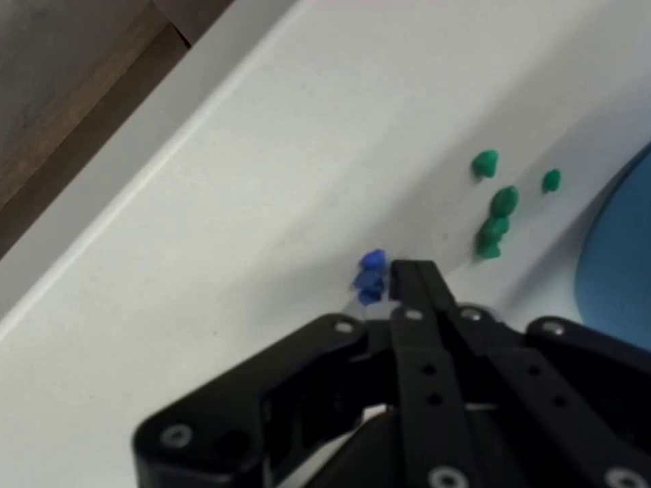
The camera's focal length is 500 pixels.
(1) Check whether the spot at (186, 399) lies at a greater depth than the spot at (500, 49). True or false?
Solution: false
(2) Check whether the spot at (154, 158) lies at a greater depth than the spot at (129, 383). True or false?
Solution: false
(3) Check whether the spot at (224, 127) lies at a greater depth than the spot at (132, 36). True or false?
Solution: false
